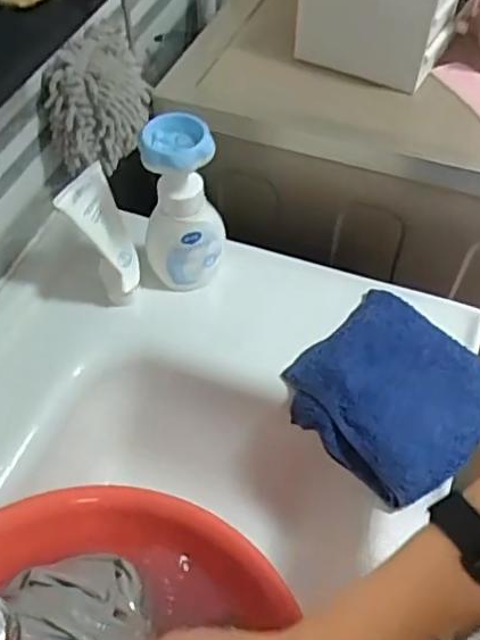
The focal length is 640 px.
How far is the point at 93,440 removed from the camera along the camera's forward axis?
713 mm

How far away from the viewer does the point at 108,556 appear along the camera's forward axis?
1.902 feet

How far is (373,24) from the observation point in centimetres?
73.6

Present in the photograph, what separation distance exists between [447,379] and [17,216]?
479 mm

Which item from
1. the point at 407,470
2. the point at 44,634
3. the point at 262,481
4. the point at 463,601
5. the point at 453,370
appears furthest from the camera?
the point at 262,481

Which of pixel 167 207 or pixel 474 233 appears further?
pixel 474 233

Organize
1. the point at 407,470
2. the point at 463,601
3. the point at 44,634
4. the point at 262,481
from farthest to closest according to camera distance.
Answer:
1. the point at 262,481
2. the point at 407,470
3. the point at 44,634
4. the point at 463,601

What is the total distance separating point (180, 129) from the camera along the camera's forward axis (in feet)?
2.062

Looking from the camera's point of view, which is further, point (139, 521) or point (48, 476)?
point (48, 476)

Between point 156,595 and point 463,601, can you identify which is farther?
point 156,595

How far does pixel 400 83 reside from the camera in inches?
30.65

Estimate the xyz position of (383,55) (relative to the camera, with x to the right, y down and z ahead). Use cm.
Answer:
(16.5, -30.3, 76.0)

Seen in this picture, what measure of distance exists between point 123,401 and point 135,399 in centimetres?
1.4

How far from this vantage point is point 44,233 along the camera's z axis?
730 mm

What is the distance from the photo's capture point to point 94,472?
0.704m

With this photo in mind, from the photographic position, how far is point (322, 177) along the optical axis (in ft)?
2.512

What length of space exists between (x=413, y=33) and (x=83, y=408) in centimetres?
55.1

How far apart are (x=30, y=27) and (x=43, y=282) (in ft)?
0.890

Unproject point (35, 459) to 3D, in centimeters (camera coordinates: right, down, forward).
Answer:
(-22.3, 15.3, 69.0)

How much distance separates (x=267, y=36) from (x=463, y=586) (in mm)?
692

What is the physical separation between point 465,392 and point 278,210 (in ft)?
1.086

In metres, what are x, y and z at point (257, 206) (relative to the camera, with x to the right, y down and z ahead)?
(0.022, -0.143, 0.822)

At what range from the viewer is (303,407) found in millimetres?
632
